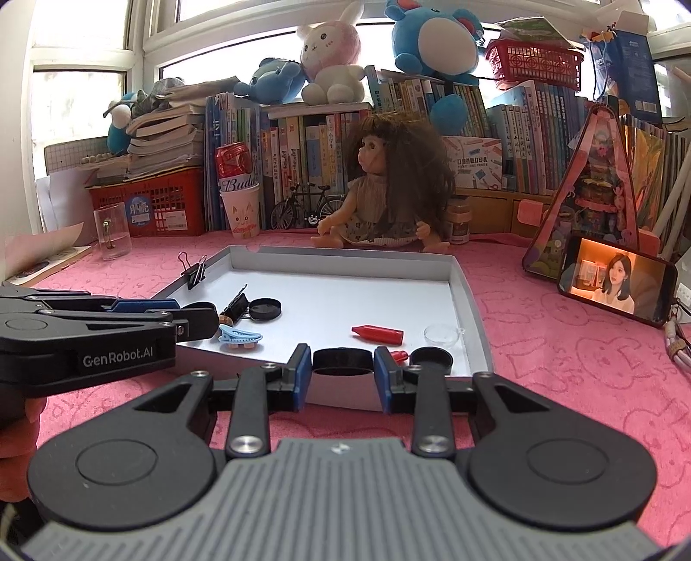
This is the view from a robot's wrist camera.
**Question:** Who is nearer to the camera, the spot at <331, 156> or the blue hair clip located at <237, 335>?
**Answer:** Should be the blue hair clip located at <237, 335>.

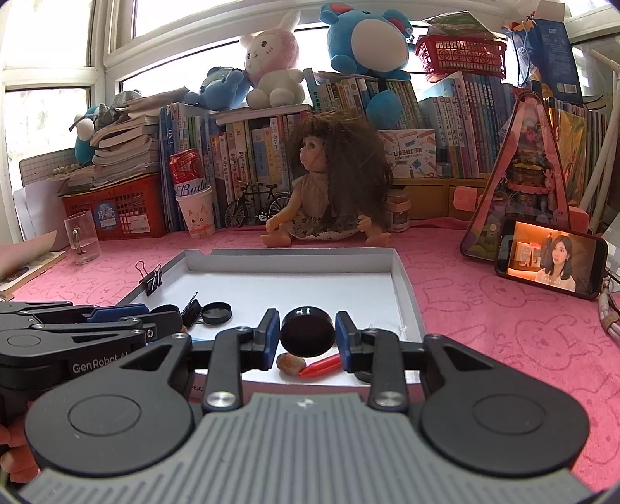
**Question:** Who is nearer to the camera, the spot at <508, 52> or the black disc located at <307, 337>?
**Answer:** Should be the black disc located at <307, 337>.

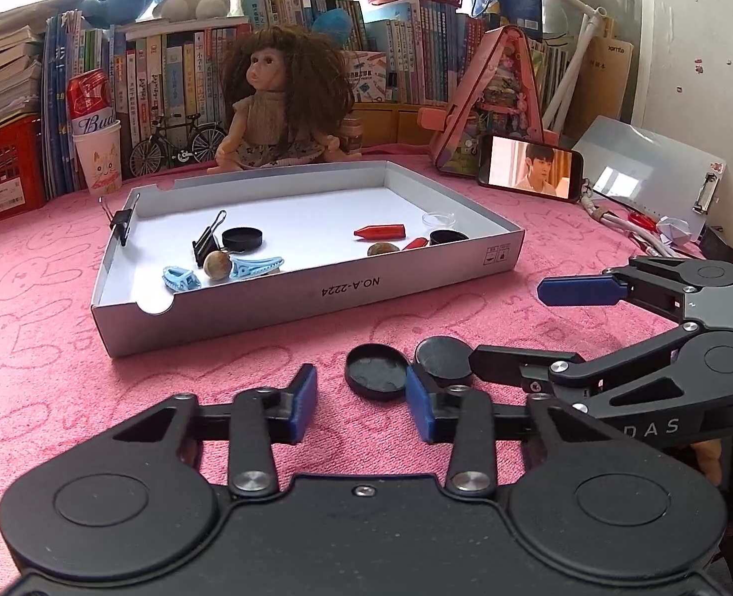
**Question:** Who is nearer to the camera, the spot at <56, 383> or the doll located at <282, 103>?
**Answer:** Should be the spot at <56, 383>.

